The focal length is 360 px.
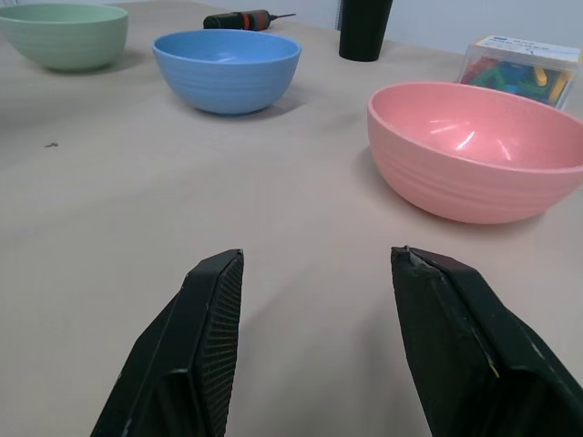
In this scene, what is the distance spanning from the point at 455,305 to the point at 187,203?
0.595 feet

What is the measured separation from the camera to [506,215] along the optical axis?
0.191m

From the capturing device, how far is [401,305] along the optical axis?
9.2cm

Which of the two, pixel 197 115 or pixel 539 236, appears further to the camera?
pixel 197 115

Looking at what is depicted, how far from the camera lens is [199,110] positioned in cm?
33.7

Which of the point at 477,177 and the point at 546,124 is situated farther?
the point at 546,124

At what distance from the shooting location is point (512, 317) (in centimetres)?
6.3

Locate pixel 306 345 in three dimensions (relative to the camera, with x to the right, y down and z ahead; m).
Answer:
(0.008, 0.050, 0.139)

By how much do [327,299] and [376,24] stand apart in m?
0.467

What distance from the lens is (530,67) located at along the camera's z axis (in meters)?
0.389

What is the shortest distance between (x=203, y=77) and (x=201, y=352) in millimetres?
259

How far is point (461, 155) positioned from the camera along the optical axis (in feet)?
0.873

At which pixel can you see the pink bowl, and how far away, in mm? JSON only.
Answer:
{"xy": [479, 145], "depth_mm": 266}

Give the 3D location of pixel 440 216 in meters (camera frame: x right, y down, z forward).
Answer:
(0.096, -0.001, 0.219)

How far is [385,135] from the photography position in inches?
7.76

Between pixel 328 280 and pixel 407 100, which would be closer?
pixel 328 280

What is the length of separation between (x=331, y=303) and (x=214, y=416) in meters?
0.100

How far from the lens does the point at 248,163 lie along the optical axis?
0.263m
